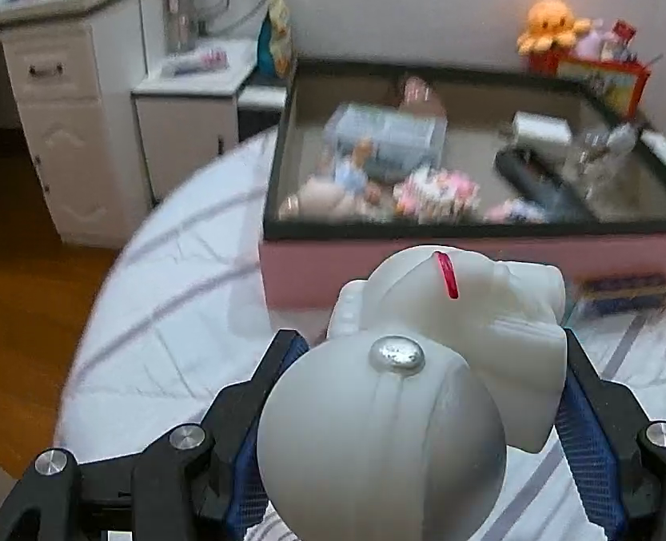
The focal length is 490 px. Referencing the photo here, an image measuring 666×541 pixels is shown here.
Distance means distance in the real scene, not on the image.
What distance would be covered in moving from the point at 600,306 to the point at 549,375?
21.4 centimetres

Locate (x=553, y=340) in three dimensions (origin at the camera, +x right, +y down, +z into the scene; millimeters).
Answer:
(42, 14, 87)

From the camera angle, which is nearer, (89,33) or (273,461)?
(273,461)

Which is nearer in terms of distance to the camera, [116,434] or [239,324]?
[116,434]

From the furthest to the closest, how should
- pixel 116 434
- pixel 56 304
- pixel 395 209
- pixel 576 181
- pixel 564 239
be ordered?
1. pixel 56 304
2. pixel 576 181
3. pixel 395 209
4. pixel 564 239
5. pixel 116 434

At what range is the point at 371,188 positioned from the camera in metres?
0.328

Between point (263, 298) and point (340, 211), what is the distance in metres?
0.066

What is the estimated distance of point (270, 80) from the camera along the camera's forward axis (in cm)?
126.6

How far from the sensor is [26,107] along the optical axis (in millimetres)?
1054

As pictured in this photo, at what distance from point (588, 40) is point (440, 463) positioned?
1385mm

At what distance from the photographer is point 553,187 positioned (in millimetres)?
334

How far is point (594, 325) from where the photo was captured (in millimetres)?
260

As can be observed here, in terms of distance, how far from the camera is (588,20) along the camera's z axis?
120.7cm

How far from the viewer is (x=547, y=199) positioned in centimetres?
32.6

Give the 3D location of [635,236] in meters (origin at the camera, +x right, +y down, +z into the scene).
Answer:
(0.172, -0.016, 0.244)

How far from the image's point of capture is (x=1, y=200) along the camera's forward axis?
4.974 feet

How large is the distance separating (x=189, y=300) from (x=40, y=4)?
1.041 m
